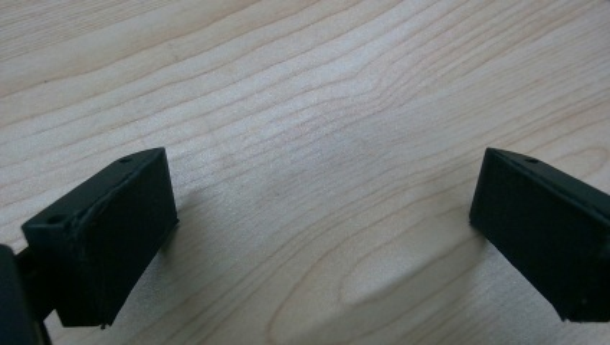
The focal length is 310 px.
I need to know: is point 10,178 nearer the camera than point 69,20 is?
yep
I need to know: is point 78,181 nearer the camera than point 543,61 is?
yep
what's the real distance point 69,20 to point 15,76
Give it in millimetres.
30 mm
